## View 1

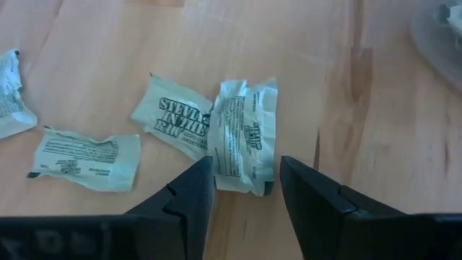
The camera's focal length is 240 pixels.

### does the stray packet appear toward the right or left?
left

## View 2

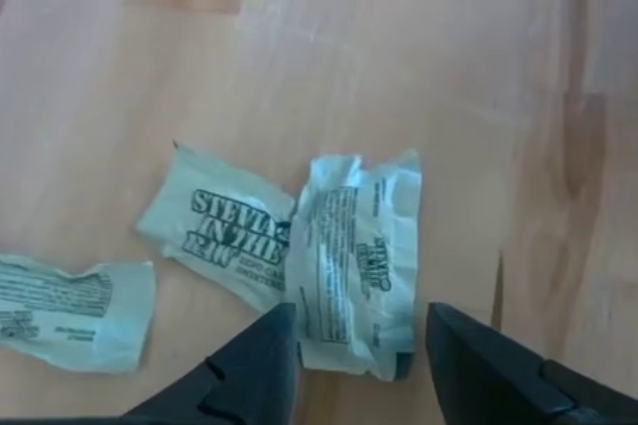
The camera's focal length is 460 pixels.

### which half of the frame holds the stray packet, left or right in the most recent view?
left

